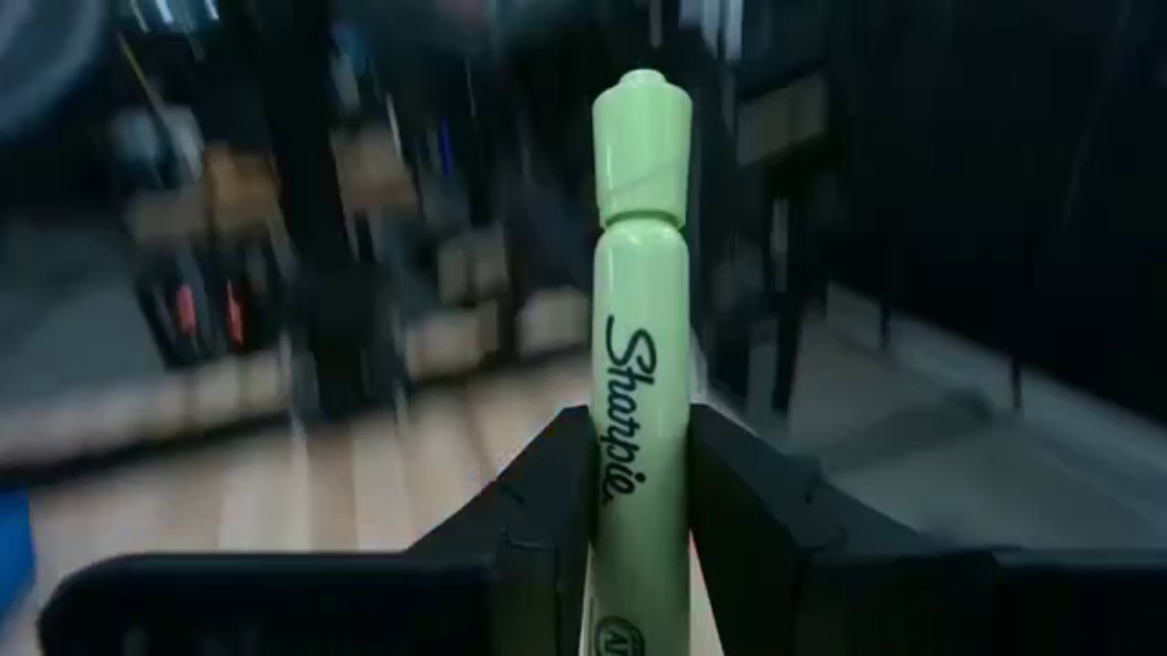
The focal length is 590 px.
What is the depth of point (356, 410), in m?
0.64
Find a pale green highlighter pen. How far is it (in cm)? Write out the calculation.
Pixel: (639, 310)
Edge pixels: (591, 362), (690, 362)
Apparent span = 690 - 591 = 99 px
Physical span ≈ 1.7 cm
Distance = focal length · physical span / apparent span = 590 · 1.7 / 99 = 10.1 cm
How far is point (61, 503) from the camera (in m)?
0.54
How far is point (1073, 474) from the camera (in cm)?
172.6
